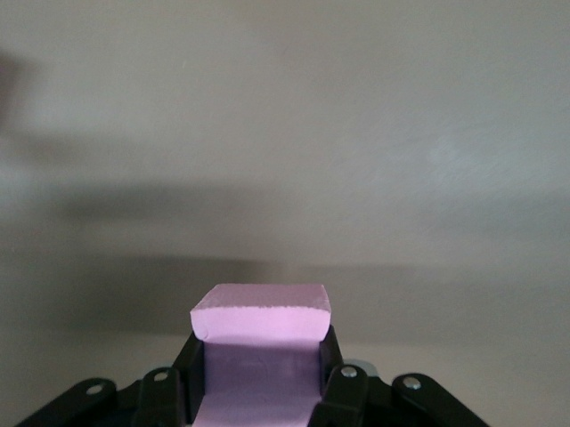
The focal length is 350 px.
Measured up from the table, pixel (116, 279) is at zero millimetres.
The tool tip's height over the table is one hundred sixteen millimetres.
